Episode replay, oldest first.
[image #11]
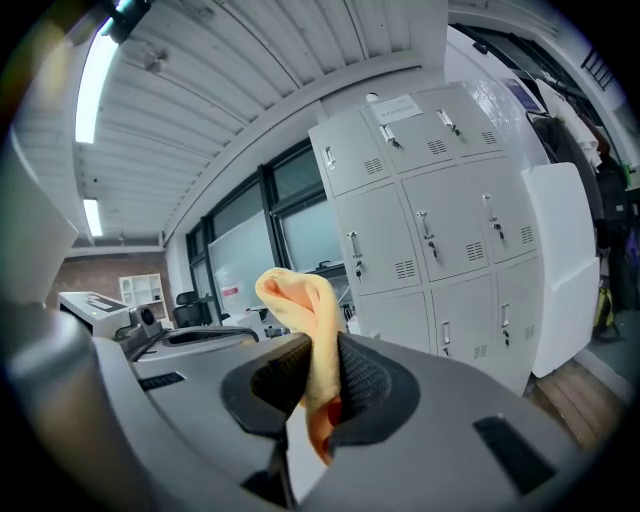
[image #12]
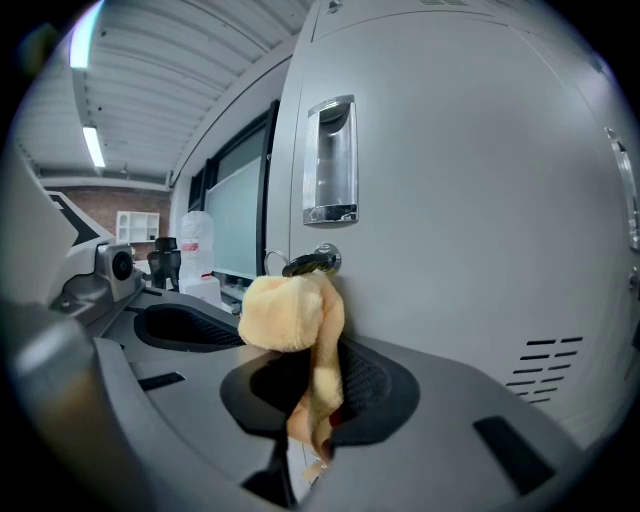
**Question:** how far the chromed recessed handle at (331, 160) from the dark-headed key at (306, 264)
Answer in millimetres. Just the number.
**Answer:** 78

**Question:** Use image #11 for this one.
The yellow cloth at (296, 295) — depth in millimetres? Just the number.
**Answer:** 126

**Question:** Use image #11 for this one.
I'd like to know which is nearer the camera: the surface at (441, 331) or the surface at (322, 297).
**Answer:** surface at (322, 297)

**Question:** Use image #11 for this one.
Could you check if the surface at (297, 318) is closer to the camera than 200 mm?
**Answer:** Yes.

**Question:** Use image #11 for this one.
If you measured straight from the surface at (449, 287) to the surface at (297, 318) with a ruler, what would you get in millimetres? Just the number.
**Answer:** 653

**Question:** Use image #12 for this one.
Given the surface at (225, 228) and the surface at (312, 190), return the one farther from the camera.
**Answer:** surface at (225, 228)

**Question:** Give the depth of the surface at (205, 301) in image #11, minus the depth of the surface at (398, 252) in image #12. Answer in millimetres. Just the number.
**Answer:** 2629

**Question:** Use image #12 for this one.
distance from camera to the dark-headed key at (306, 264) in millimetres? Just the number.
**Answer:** 102

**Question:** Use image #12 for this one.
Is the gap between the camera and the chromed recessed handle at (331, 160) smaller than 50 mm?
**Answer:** No.

